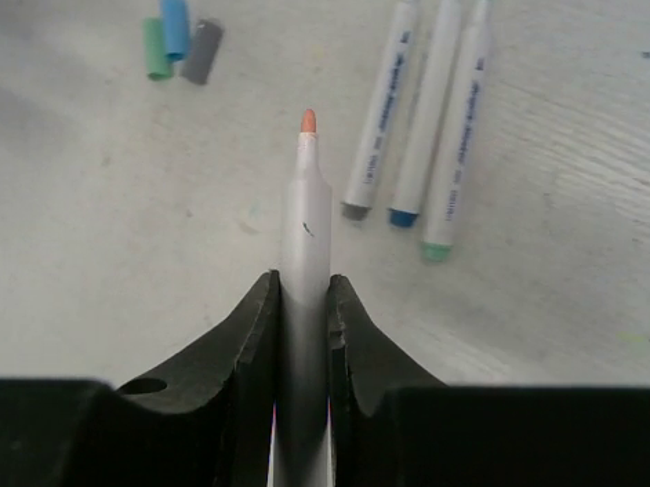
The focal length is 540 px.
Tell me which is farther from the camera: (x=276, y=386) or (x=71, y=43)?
(x=71, y=43)

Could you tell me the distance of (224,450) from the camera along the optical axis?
0.07 metres

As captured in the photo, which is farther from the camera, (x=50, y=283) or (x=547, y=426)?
(x=50, y=283)

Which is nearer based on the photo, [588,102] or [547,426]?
[547,426]

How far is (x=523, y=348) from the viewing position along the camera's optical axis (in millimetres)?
214

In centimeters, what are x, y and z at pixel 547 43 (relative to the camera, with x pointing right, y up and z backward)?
(8.6, 7.7, -20.5)

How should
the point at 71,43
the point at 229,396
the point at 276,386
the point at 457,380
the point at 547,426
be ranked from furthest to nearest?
1. the point at 71,43
2. the point at 457,380
3. the point at 276,386
4. the point at 229,396
5. the point at 547,426

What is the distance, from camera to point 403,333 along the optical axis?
235 mm

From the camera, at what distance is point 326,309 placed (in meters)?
0.13

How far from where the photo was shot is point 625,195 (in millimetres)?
196

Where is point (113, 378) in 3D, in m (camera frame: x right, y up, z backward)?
(-0.121, -0.077, -0.311)

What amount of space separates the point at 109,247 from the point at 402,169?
180mm

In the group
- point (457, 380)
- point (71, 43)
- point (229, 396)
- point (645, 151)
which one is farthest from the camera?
point (71, 43)

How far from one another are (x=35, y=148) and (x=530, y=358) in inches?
12.04

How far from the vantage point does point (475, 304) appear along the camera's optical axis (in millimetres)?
221

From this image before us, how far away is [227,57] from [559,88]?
15.7cm

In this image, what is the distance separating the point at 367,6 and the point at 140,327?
205 millimetres

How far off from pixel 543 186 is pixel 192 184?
0.17 meters

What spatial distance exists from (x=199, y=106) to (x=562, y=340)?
202 mm

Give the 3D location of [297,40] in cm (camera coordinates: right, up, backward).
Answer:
(-1.3, 9.5, -25.1)

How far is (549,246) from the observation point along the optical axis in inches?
8.20

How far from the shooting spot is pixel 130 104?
29.8cm

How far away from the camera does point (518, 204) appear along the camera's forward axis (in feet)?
0.70
